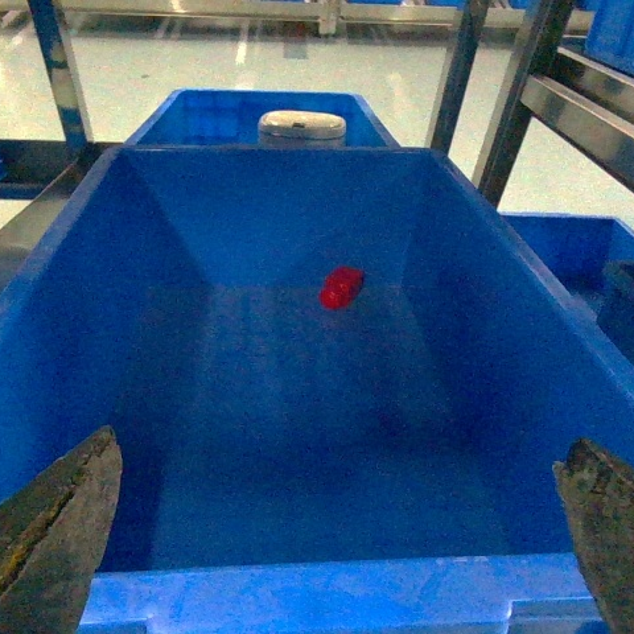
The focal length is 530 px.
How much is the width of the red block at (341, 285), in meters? Roughly 0.043 m.
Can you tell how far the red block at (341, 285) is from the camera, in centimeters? Its depth is about 61.7 cm.
